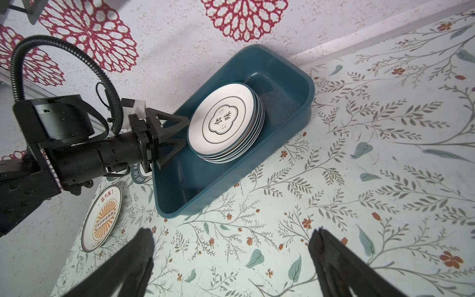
What three-part shift, in the hand's frame, reaches the dark teal plastic bin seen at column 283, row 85?
A: right: 4.2in, up: 1.3in and forward: 12.3in
B: left: 4.2in, down: 1.3in and forward: 12.3in
C: right: 4.2in, down: 1.3in and forward: 12.3in
D: left: 4.2in, up: 1.3in and forward: 12.3in
Answer: A: right: 4.2in, up: 1.3in and forward: 12.3in
